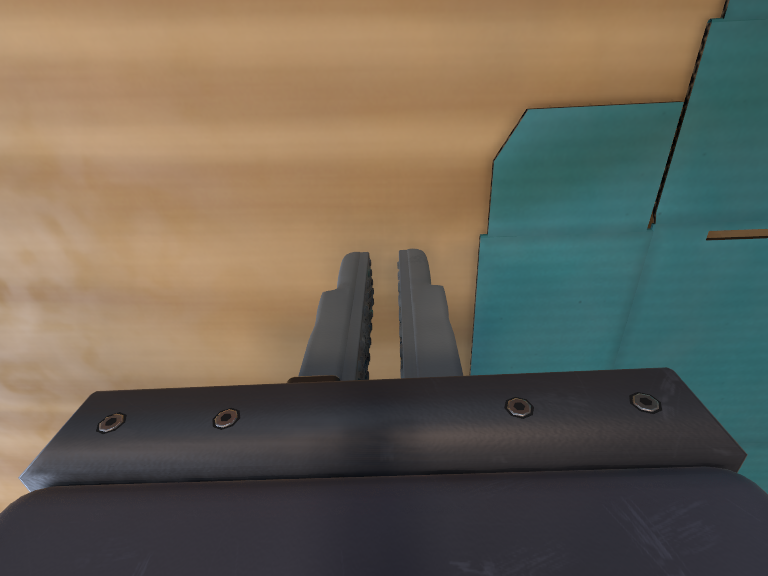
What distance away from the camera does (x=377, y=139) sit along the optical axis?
17.5cm

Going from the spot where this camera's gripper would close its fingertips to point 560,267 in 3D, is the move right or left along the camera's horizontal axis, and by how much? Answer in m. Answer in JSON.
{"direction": "right", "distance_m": 0.085}

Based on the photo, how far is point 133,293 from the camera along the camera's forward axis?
0.215m

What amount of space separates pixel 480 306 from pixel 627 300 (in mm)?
74

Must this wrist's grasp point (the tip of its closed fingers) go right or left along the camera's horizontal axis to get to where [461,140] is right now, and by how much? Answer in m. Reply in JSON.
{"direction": "right", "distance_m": 0.032}

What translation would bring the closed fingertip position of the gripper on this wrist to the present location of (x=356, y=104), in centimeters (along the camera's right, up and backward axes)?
(-1.2, 6.9, -0.4)

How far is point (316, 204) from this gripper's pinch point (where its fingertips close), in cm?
5.2

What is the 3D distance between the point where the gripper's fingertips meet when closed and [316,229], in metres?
0.051

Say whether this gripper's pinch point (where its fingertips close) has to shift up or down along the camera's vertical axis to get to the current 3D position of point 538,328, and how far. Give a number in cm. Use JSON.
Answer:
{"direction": "down", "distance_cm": 2.8}

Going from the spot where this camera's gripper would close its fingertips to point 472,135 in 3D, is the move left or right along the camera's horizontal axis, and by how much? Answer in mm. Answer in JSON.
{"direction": "right", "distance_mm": 37}

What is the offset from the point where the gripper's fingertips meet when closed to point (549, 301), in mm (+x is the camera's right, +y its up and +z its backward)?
(84, -13, -46)

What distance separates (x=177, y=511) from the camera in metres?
0.057

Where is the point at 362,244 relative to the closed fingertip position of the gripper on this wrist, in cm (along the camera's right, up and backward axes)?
(-1.1, 1.5, -3.5)

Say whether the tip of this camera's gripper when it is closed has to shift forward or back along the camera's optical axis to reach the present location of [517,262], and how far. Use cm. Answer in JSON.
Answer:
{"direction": "forward", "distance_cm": 3.5}

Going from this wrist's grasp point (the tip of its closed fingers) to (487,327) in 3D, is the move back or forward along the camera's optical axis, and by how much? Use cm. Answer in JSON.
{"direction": "forward", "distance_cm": 5.4}

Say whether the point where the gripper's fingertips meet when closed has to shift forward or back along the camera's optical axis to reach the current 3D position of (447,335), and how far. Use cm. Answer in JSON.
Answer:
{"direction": "back", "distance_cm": 5.5}

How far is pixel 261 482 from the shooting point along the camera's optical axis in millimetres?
61

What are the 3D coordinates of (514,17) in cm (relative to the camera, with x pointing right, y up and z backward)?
(4.8, 10.0, -15.2)

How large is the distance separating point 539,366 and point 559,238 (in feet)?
0.254
